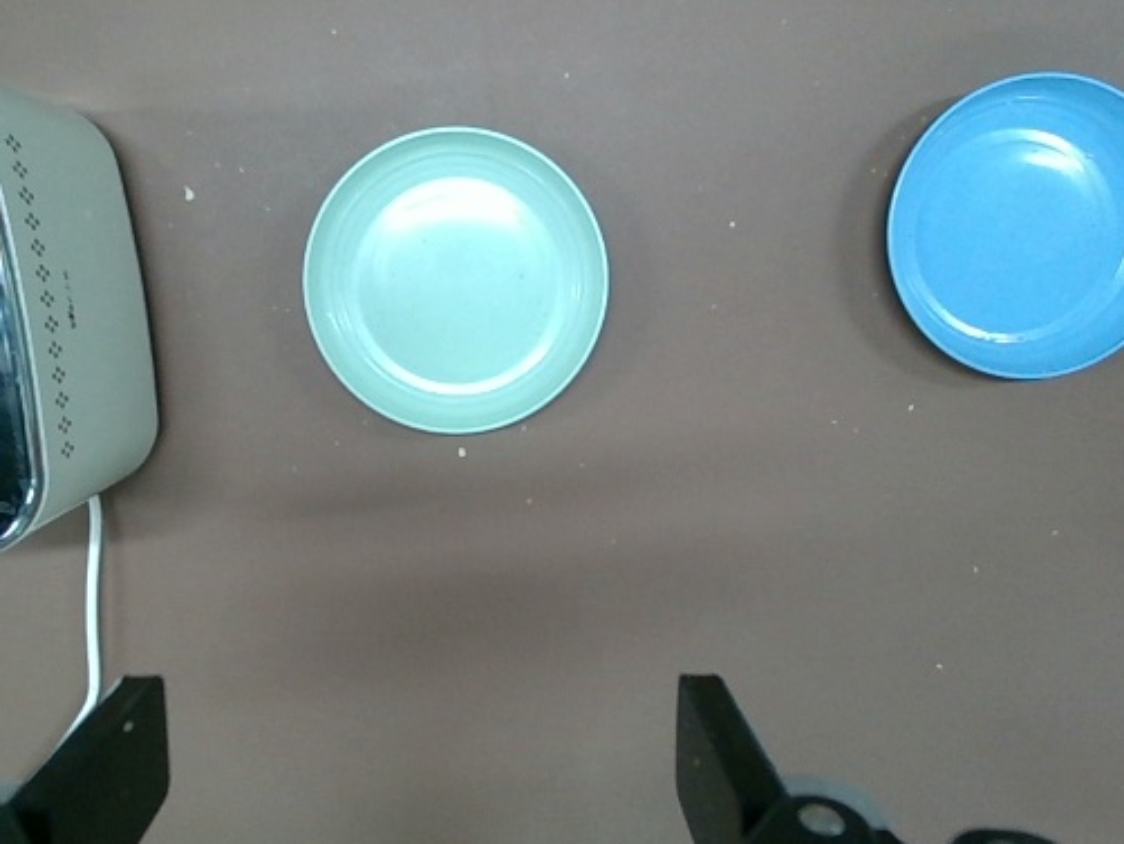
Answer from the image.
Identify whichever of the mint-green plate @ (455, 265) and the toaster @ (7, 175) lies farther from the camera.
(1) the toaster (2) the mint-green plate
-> (2) the mint-green plate
